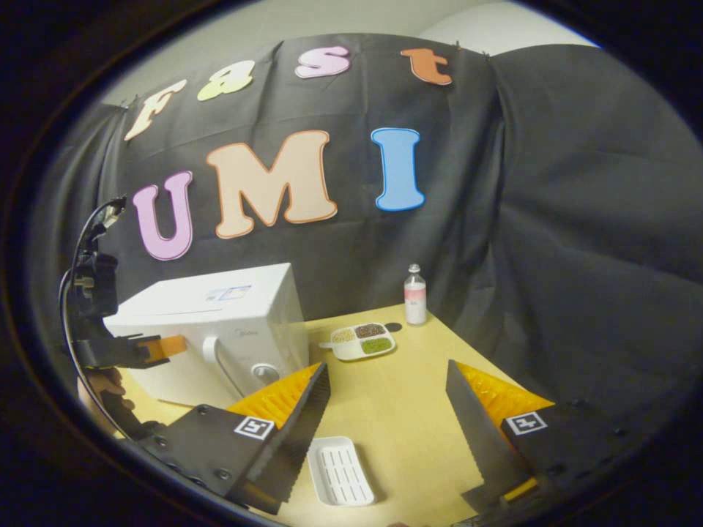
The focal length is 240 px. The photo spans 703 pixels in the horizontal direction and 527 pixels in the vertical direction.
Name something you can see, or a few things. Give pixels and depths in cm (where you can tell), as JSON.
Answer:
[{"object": "small bottle", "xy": [416, 295], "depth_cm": 62.2}, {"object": "empty white ribbed tray", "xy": [341, 460]}, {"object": "microwave", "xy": [231, 315], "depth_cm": 29.0}]

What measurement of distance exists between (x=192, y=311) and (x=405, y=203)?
644 mm

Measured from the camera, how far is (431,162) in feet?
2.201

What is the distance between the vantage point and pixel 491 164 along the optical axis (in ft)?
2.263

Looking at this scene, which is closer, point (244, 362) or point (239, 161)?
point (244, 362)

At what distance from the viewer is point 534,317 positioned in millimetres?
672

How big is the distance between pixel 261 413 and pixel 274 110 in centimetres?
78.8

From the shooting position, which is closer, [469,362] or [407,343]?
[469,362]

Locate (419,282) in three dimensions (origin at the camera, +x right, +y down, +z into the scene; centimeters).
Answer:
(18.6, 6.0, 62.4)

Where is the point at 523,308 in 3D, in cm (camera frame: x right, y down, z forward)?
(66.7, 19.8, 73.4)

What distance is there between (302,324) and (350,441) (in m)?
0.352

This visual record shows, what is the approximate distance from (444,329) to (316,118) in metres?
0.796

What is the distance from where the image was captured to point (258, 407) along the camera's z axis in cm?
8.6

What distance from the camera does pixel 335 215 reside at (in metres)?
0.675

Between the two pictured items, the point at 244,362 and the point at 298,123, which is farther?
the point at 298,123

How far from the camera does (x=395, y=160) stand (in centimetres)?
64.9

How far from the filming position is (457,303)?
2.828 feet

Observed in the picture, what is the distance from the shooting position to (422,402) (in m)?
0.356
